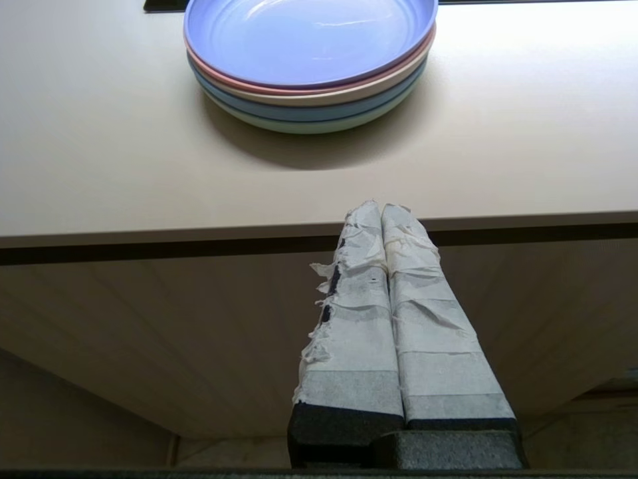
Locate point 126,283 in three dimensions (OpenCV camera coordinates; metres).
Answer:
(-0.140, 0.032, 0.322)

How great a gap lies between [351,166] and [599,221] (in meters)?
0.163

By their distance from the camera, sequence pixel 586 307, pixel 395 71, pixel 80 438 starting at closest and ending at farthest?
pixel 395 71
pixel 586 307
pixel 80 438

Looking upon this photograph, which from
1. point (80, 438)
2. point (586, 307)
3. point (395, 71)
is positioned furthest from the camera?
point (80, 438)

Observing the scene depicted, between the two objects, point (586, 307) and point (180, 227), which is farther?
point (586, 307)

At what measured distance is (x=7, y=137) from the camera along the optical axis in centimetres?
31.6

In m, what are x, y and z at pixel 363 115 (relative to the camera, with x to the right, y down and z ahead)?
(0.029, -0.080, 0.277)

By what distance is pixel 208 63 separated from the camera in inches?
10.32

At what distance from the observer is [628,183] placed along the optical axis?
26.8 cm

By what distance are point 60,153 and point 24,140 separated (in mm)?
32

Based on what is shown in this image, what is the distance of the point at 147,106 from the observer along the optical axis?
32.2 cm

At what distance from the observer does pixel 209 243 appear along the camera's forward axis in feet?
0.941

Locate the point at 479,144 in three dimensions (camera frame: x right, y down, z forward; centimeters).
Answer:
(11.0, -6.5, 28.9)

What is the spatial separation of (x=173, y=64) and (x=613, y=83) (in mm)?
335

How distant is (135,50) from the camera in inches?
13.87

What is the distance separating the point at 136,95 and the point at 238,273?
15.4cm

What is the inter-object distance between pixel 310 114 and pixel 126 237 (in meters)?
0.137

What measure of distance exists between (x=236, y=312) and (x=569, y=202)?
0.264 m

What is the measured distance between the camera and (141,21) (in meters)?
0.370

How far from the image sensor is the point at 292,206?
274 millimetres

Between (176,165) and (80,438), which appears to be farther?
(80,438)

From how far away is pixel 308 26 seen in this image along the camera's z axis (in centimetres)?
32.7

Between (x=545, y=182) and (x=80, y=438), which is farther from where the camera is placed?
(x=80, y=438)
